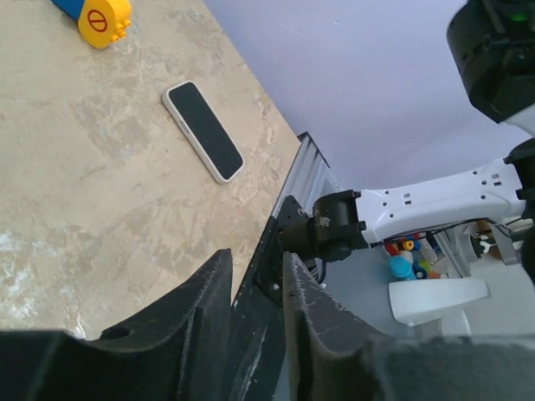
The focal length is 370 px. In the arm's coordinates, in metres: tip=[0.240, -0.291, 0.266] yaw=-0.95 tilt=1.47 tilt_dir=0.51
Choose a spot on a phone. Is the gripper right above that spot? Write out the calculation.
Phone: pixel (183, 98)
Spot straight below the gripper: (18, 344)
Offset right in the image ≈ 0.090 m
Offset up in the image ≈ 0.339 m
Image right, in the arm's axes = (cos(yaw), sin(yaw)) = (cos(-0.95), sin(-0.95)) = (0.582, -0.813)
Image up, in the arm's axes = (-sin(yaw), cos(yaw)) = (0.813, 0.582)
Move = offset right · image right + offset up · image up = 0.090 · (0.582, -0.813) + 0.339 · (0.813, 0.582) = (0.328, 0.124) m
New position = tip + move = (0.240, -0.291) + (0.328, 0.124) = (0.568, -0.167) m
Length of the move = √(0.328² + 0.124²) = 0.351 m
Lined up (within 0.02 m)? 0.351 ≥ 0.02, so no
